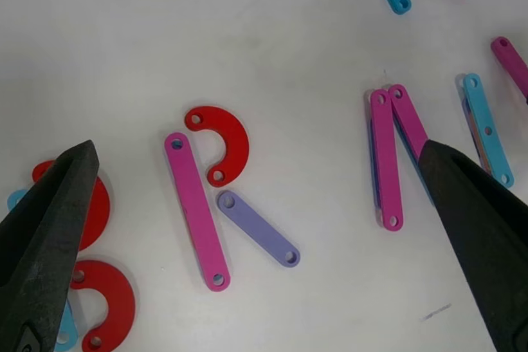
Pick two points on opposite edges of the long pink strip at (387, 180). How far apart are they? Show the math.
Real span ≈ 13.0 cm
Edges: (378, 89), (392, 230)
Span in the image = √((392 - 378)² + (230 - 89)²) = 142 px
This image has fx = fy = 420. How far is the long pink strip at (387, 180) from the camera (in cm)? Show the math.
Depth = focal length × real span / span in the image = 420 × 13.0 / 142 = 38.5 cm
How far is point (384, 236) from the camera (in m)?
0.381
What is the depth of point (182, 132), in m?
0.346
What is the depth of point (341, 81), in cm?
38.7
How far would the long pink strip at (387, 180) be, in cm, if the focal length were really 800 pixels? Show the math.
Depth = focal length × real span / span in the image = 800 × 13.0 / 142 = 73.2 cm
